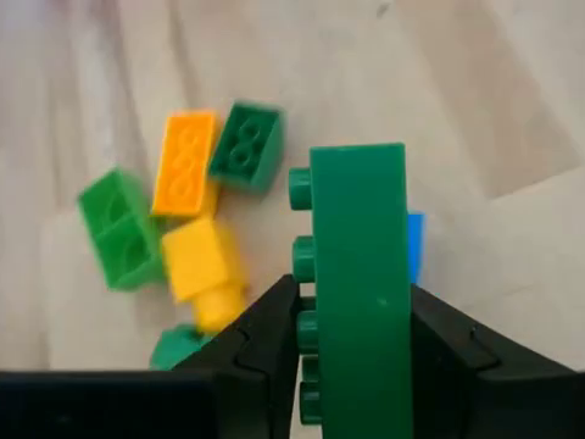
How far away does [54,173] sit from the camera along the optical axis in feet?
0.957

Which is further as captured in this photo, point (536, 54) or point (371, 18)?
point (371, 18)

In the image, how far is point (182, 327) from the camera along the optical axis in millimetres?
207

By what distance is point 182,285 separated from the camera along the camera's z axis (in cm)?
20.7

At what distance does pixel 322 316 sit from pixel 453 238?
14.9cm

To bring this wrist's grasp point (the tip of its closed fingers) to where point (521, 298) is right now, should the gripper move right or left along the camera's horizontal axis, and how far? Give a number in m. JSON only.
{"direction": "right", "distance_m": 0.101}

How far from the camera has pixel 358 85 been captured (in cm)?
24.2

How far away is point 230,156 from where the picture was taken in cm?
22.8

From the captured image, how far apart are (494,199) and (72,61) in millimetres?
322

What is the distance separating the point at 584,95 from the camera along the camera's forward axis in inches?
8.09

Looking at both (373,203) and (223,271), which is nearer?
(373,203)

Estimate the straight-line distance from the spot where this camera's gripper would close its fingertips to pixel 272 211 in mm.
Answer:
133

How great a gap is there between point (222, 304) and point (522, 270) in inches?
6.04

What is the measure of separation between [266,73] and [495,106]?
0.142 m

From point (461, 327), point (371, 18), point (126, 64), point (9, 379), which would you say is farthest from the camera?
point (126, 64)

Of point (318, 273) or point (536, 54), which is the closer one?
point (318, 273)

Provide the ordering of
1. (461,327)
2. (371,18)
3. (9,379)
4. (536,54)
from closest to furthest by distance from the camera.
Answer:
(9,379) → (461,327) → (536,54) → (371,18)

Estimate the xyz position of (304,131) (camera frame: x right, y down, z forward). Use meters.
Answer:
(0.007, -0.055, 0.245)

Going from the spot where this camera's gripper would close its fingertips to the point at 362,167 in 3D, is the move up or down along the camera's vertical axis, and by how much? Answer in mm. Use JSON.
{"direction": "up", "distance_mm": 30}

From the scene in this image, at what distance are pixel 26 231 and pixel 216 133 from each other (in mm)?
165

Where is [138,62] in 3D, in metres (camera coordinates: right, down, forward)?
(-0.114, -0.116, 0.294)

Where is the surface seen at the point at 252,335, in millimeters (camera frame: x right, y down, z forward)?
(-7, 20, 69)

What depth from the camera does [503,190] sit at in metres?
0.206

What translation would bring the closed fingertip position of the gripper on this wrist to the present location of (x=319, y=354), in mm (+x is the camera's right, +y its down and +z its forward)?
(-7, 8, -28)

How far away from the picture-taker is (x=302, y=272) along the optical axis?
0.085 meters

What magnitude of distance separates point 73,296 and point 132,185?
0.094 metres

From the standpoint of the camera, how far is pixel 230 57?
27.2 centimetres
